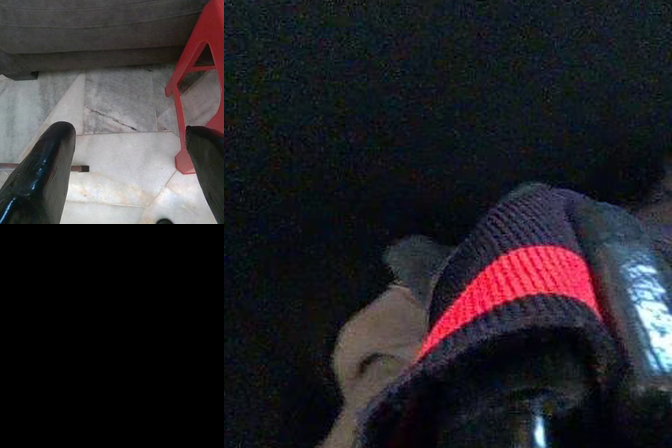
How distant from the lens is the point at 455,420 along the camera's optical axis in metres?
0.06

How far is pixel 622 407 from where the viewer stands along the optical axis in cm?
5.6

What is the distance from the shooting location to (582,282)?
0.210 ft

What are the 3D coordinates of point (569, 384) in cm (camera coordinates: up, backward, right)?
(-1.7, -5.6, 1.3)

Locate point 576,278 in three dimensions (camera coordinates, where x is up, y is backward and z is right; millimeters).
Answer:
(-7, -64, 15)

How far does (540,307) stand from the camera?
60mm

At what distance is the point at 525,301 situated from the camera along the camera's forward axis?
0.06 meters

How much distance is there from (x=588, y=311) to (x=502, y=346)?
1.0 centimetres

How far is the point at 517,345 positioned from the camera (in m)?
0.06

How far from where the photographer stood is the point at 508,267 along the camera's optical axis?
67 mm

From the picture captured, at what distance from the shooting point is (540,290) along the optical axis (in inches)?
2.43

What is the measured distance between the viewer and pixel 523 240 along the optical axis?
71 mm

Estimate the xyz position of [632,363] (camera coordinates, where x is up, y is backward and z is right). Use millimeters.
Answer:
(-15, -56, 19)
